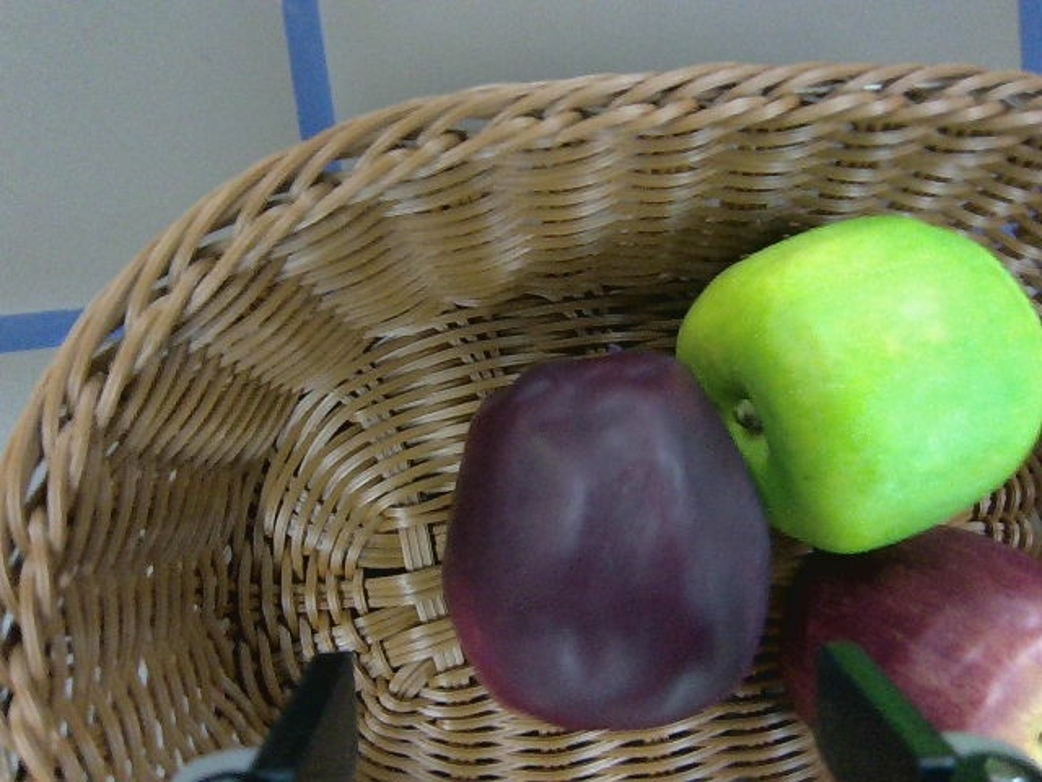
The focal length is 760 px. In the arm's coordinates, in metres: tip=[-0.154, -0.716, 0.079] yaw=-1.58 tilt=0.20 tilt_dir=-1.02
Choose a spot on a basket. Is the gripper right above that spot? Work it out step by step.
Basket: at (236, 443)
Spot straight below the gripper: (580, 663)
Offset right in the image ≈ -0.077 m
Offset up in the image ≈ 0.046 m
Image right, in the arm's axes = (cos(yaw), sin(yaw)) = (cos(-1.58), sin(-1.58)) = (-0.009, -1.000)
Image up, in the arm's axes = (-sin(yaw), cos(yaw)) = (1.000, -0.009)
Move = offset right × image right + offset up × image up = -0.077 × (-0.009, -1.000) + 0.046 × (1.000, -0.009) = (0.047, 0.077) m
Target = tip + move = (-0.154, -0.716) + (0.047, 0.077) = (-0.107, -0.639) m
Length of the move = √(0.047² + 0.077²) = 0.090 m
Lined up (within 0.02 m)? 0.090 ≥ 0.02, so no
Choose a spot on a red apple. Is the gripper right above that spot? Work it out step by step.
Red apple: at (941, 603)
Spot straight below the gripper: (580, 663)
Offset right in the image ≈ 0.097 m
Offset up in the image ≈ 0.003 m
Image right, in the arm's axes = (cos(yaw), sin(yaw)) = (cos(-1.58), sin(-1.58)) = (-0.009, -1.000)
Image up, in the arm's axes = (-sin(yaw), cos(yaw)) = (1.000, -0.009)
Move = offset right × image right + offset up × image up = 0.097 × (-0.009, -1.000) + 0.003 × (1.000, -0.009) = (0.002, -0.097) m
Target = tip + move = (-0.154, -0.716) + (0.002, -0.097) = (-0.152, -0.813) m
Length of the move = √(0.002² + (-0.097)²) = 0.097 m
Lined up (within 0.02 m)? 0.097 ≥ 0.02, so no
